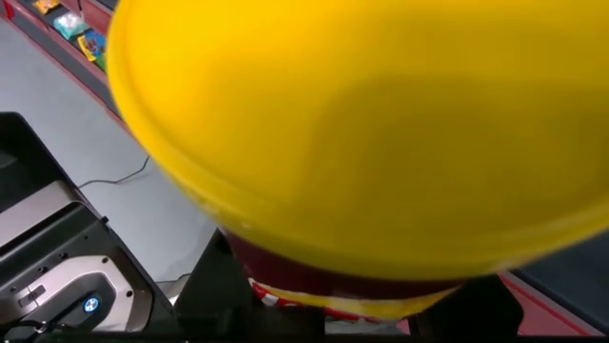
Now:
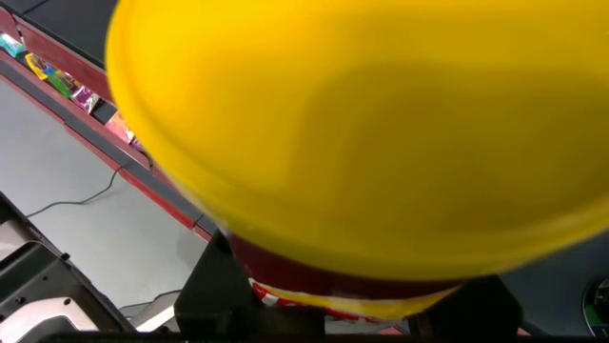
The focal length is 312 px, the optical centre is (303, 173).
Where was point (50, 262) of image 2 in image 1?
[91, 223]
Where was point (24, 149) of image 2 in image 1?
[69, 128]
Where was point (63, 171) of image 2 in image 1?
[101, 151]
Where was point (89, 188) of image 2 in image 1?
[124, 169]
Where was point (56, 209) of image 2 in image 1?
[93, 186]
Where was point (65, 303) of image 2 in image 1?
[103, 261]
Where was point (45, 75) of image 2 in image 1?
[94, 57]
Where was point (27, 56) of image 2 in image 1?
[79, 39]
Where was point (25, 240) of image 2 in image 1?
[70, 200]
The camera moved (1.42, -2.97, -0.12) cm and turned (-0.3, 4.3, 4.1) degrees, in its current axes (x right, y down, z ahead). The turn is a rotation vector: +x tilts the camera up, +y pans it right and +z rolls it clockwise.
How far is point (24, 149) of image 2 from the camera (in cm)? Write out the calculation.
Match in image 1: (69, 128)
Lens distortion: small
Corrected for the turn = (69, 128) rotated by (0.3, -4.3, -4.1) degrees = (27, 142)
Disparity in y = 142 - 149 = -7 px, too small to triangulate
Depth: about 146.4 cm
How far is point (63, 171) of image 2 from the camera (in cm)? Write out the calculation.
Match in image 1: (101, 151)
Lens distortion: small
Corrected for the turn = (101, 151) rotated by (0.3, -4.3, -4.1) degrees = (65, 164)
Disparity in y = 164 - 171 = -7 px, too small to triangulate
Depth: about 141.1 cm
